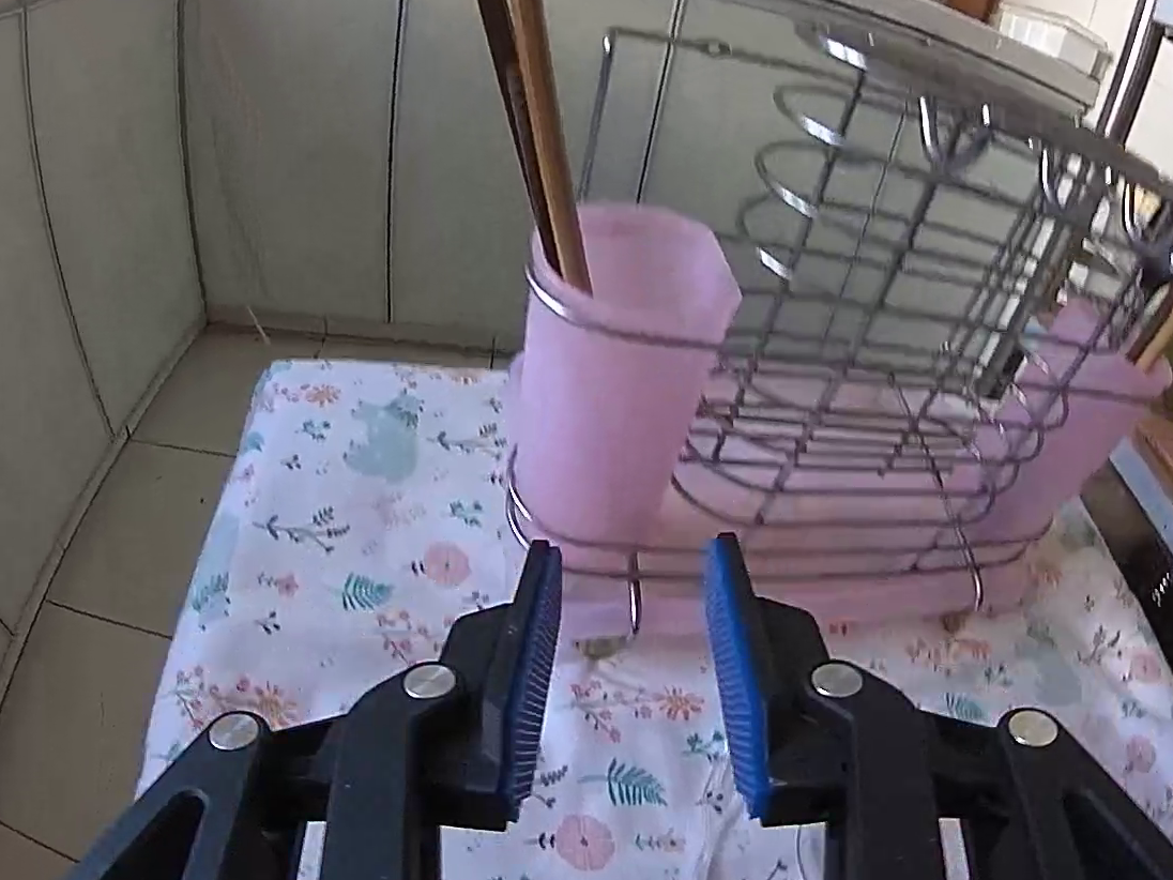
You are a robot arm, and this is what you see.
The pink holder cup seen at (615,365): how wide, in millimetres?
56 millimetres
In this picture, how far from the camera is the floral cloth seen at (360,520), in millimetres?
285 millimetres
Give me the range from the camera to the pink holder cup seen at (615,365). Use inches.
7.0 inches
